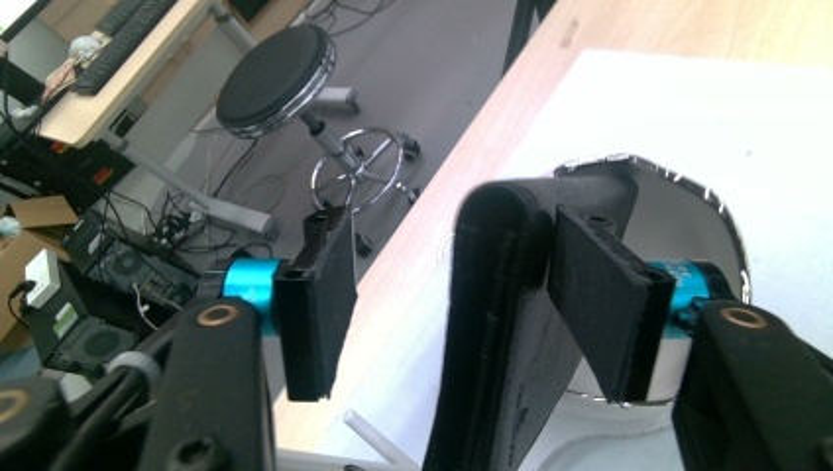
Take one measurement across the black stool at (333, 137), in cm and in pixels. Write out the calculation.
True span ≈ 51.5 cm
Edge pixels: (249, 53), (386, 190)
Apparent span = √((386 - 249)² + (190 - 53)²) = 194 px
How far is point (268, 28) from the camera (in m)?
2.172
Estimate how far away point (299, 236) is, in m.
1.416
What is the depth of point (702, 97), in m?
0.336
